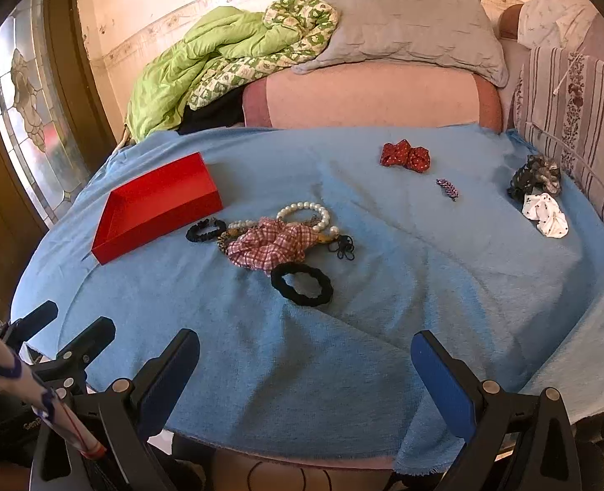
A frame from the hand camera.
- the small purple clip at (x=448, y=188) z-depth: 13 inches
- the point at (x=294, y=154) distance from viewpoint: 20 inches
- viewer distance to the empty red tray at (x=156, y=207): 17 inches
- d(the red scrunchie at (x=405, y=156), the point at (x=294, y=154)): 9 inches
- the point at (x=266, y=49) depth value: 23 inches
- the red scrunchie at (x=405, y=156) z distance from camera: 15 inches
